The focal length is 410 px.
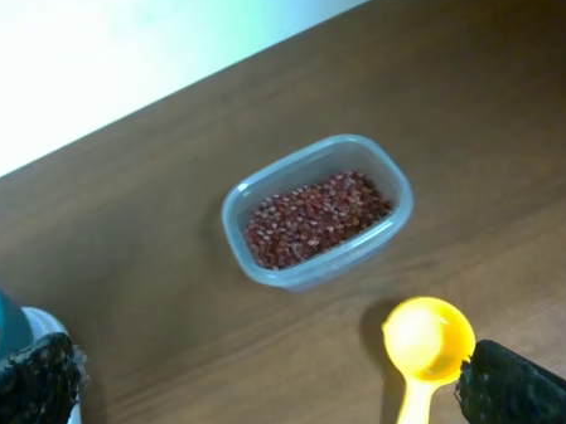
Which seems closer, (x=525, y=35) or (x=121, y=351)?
(x=121, y=351)

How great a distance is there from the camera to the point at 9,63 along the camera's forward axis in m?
0.502

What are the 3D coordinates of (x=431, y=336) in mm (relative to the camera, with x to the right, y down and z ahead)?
(121, 102, 337)

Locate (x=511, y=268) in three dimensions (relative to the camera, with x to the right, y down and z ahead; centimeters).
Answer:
(20.4, 5.1, 36.8)

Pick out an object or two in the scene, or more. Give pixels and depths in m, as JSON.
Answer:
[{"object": "yellow scoop", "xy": [427, 337], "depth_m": 0.337}]

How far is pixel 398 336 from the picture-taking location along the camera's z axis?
334 millimetres

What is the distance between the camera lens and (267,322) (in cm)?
38.9

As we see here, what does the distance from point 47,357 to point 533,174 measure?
45.2cm

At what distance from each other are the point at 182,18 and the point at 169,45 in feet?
0.139

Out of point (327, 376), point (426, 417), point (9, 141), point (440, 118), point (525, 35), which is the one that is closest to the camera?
point (426, 417)

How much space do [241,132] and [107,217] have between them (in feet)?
0.662

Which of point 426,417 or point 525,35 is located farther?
point 525,35

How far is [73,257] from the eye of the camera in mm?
487

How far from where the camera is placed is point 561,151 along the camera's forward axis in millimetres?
421

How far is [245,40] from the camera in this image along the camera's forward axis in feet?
1.998

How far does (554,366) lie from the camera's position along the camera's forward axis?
1.052 feet

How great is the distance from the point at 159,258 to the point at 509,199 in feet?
1.219

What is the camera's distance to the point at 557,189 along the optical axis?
399mm
